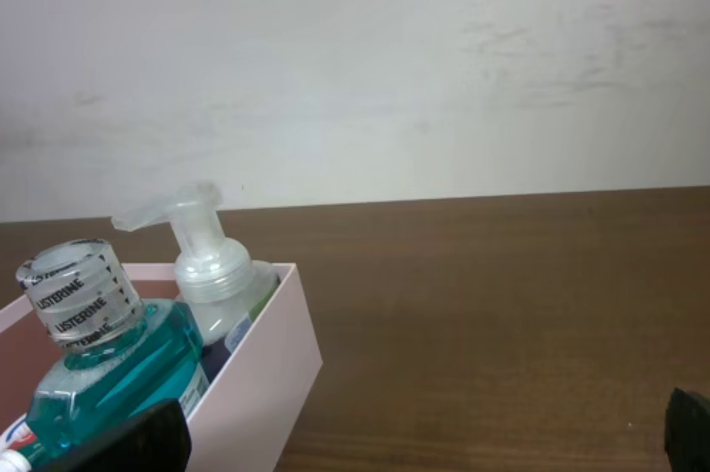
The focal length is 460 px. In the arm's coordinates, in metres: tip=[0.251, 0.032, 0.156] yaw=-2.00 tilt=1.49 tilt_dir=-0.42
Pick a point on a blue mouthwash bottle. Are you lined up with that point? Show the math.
Blue mouthwash bottle: pixel (107, 361)
Where the gripper would land if lowered vertically: below the picture
Offset right in the picture ≈ -0.123 m
Offset up in the picture ≈ 0.069 m
Picture right, in the arm's axes = (cos(yaw), sin(yaw)) = (cos(-2.00), sin(-2.00)) = (-0.416, -0.909)
Picture up, in the arm's axes = (-sin(yaw), cos(yaw)) = (0.909, -0.416)
Move = offset right * picture right + offset up * picture up = -0.123 * (-0.416, -0.909) + 0.069 * (0.909, -0.416) = (0.114, 0.083) m
New position = tip + move = (0.251, 0.032) + (0.114, 0.083) = (0.365, 0.115) m
Distance to move = sqrt(0.114^2 + 0.083^2) = 0.141 m
Lined up (within 0.02 m)? 0.141 >= 0.02, so no
